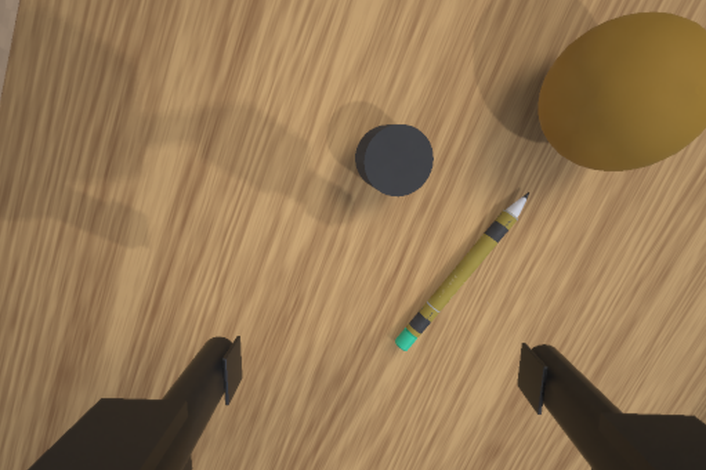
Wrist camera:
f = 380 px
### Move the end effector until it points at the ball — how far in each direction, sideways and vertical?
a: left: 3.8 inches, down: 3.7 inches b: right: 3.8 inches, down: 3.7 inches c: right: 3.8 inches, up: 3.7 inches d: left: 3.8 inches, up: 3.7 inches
c

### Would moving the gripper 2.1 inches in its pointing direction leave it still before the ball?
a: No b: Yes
a

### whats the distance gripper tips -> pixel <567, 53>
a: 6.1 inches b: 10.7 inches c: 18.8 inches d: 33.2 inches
a

